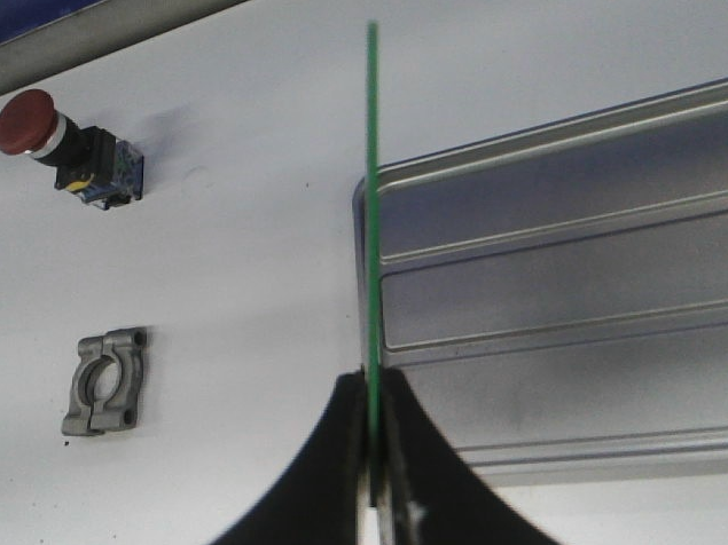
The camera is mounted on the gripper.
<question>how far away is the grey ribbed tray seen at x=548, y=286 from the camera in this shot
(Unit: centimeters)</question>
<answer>24.8</answer>
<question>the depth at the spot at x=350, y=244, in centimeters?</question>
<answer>29.3</answer>
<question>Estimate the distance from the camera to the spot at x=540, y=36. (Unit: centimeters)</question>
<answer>29.4</answer>
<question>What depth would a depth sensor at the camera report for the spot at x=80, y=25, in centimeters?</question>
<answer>39.9</answer>
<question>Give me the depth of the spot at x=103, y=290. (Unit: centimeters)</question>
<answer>34.2</answer>
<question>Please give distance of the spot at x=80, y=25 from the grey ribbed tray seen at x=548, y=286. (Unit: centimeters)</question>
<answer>36.7</answer>
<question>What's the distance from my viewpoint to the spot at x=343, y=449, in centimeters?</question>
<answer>8.4</answer>
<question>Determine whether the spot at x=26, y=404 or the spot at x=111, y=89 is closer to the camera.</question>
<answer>spot at x=26, y=404</answer>
